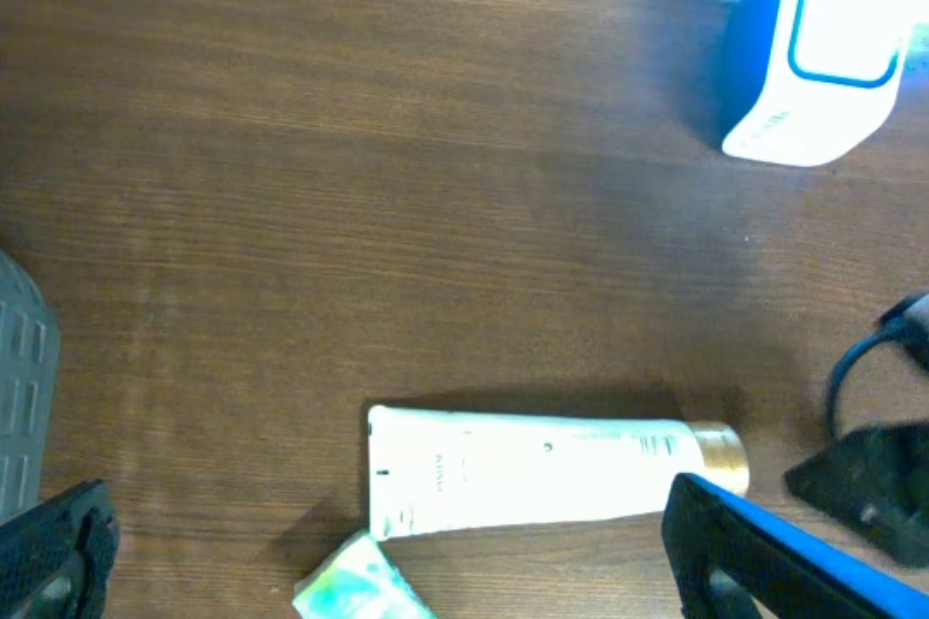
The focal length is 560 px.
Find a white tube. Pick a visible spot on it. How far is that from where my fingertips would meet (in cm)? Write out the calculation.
Where the fingertips would meet: pixel (390, 508), depth ≈ 9.5 cm
White tube: pixel (470, 470), depth ≈ 32.1 cm
Ahead = object depth − fingertip depth = 32.1 − 9.5 = 22.6 cm
Right of the fingertips ≈ 4.4 cm
Down from the fingertips ≈ 5.8 cm
Distance = √(ahead² + right² + down²) = √(22.6² + 4.4² + 5.8²) = 23.7 cm
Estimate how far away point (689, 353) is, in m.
0.377
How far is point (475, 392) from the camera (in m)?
0.356
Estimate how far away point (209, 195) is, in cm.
36.9
